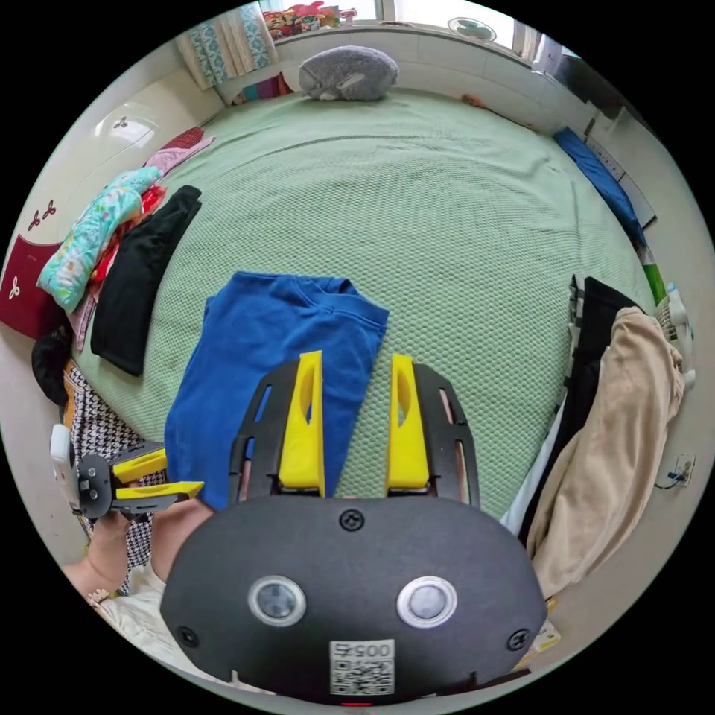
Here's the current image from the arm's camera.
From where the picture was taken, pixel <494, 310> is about 21.5 centimetres away.
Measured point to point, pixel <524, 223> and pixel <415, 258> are 23.2 centimetres apart.
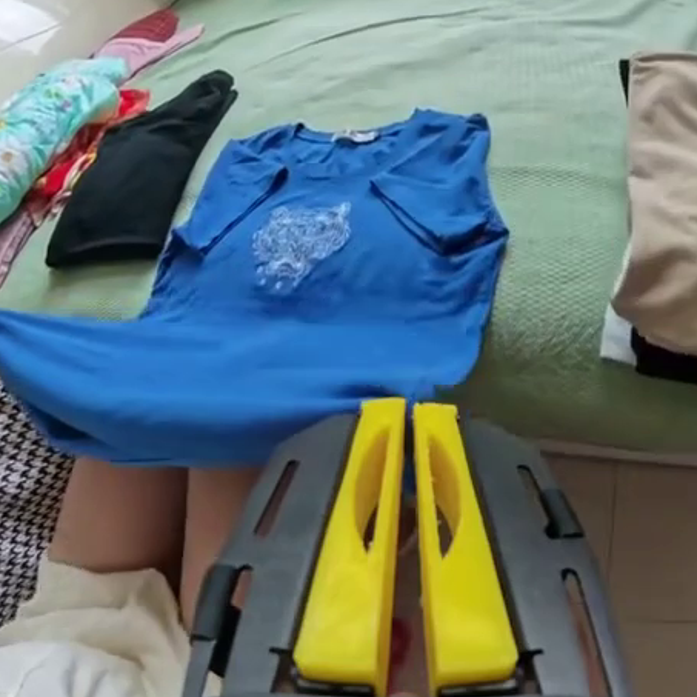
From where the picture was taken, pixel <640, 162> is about 32.4 centimetres away.
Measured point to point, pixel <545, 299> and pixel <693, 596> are 69.0 centimetres apart.
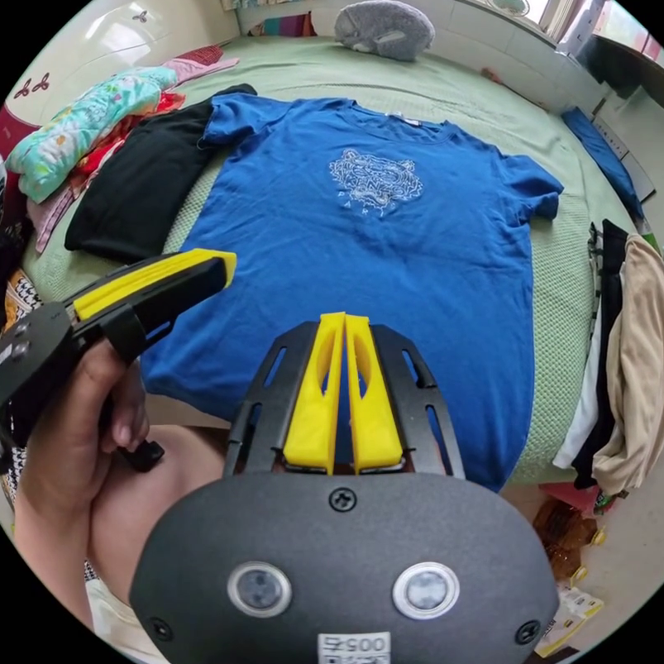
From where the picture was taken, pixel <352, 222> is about 26.2 centimetres away.
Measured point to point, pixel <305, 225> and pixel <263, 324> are 13.0 centimetres apart.
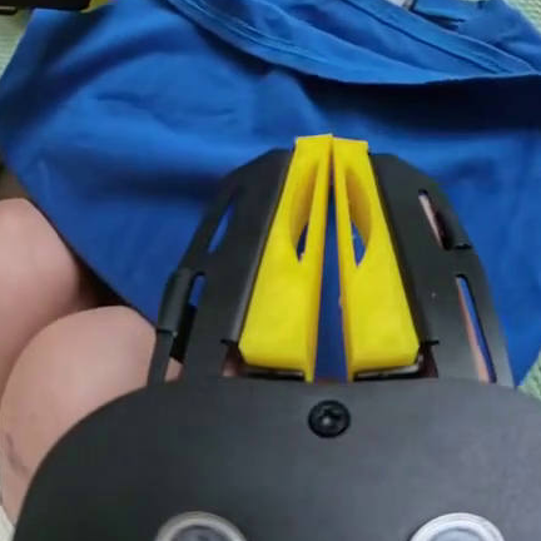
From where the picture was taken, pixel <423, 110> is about 17.7 centimetres away.
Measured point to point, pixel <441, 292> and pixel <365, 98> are 15.8 centimetres apart.
